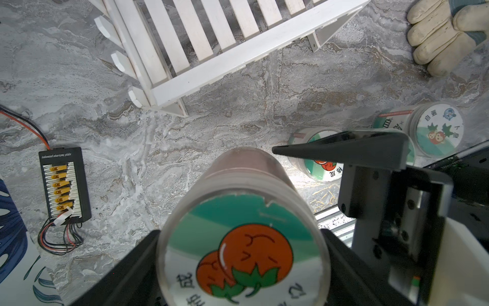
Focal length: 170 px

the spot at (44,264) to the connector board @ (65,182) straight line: 7 inches
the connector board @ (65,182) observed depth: 13 inches
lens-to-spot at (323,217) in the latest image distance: 14 inches
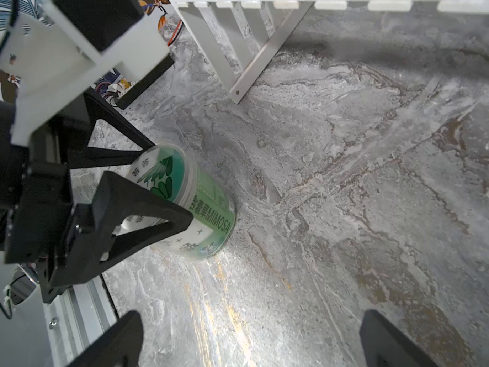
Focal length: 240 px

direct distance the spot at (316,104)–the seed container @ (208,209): 7 inches
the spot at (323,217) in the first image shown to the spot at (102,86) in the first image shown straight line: 20 inches
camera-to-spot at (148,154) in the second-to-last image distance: 14 inches
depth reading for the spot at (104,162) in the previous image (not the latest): 14 inches
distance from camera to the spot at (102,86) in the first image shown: 13 inches
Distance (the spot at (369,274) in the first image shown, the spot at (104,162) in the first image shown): 17 inches
